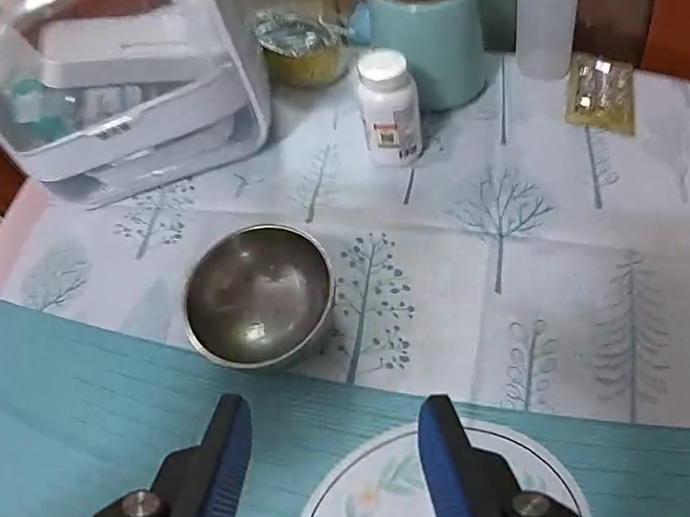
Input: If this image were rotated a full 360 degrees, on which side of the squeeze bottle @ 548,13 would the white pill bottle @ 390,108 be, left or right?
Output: left
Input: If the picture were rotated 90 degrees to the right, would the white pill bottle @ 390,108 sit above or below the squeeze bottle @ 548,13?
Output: above
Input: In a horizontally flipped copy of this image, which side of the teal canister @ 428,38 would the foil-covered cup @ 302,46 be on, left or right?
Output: right
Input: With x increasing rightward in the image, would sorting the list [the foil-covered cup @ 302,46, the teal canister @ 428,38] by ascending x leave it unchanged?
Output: yes
